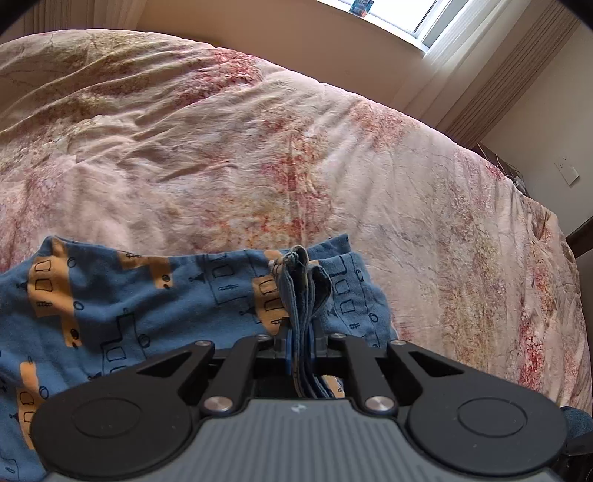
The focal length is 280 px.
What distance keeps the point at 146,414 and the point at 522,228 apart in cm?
72.9

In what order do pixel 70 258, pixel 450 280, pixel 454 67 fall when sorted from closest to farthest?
pixel 70 258, pixel 450 280, pixel 454 67

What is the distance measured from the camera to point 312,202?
297 mm

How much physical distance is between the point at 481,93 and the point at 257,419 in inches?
71.49

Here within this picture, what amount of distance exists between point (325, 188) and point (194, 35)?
152.3cm

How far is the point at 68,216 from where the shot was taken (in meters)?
0.19

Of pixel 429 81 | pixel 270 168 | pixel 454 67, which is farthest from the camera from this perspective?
pixel 429 81

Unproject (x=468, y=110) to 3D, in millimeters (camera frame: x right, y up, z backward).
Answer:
(1018, 883, -1252)

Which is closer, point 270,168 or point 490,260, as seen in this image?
point 270,168

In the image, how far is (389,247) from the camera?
0.31 meters

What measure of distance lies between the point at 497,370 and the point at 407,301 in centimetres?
19.8

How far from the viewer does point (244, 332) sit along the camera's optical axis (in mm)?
205

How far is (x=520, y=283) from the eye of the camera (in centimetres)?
39.9

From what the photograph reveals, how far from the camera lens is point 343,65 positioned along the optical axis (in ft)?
4.14

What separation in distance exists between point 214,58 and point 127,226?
31.4cm

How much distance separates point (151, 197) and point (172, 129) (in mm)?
97

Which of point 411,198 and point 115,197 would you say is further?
point 411,198

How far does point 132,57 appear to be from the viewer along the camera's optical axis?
0.893 ft

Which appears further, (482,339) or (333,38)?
(333,38)

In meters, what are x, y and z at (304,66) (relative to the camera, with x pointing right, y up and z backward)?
(0.027, 1.077, -1.282)

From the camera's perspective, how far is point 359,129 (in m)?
0.40

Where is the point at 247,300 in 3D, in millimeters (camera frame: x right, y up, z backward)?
(-41, -35, -218)

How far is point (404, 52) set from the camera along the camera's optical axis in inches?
44.70
